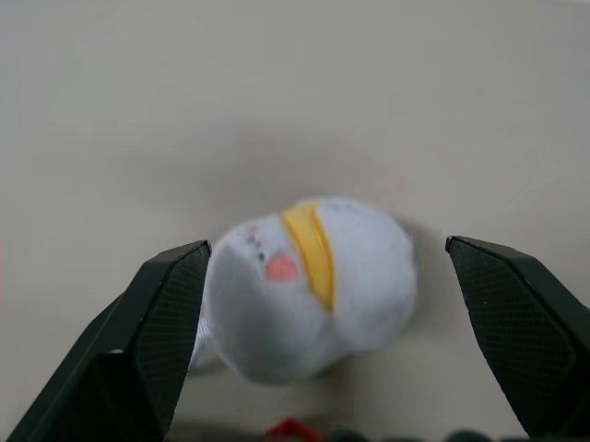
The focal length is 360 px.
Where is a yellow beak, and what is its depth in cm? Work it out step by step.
Pixel: (301, 223)
Endpoints: (298, 205), (328, 309)
Size in pixels = sqrt((328 - 298)^2 + (309 - 205)^2) = 108 px
Physical size: about 3.7 cm
Depth = focal length * physical size / size in pixels = 360 * 3.7 / 108 = 12.3 cm
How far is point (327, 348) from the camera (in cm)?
11.3
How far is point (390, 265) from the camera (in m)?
0.116
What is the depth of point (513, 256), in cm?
7.9
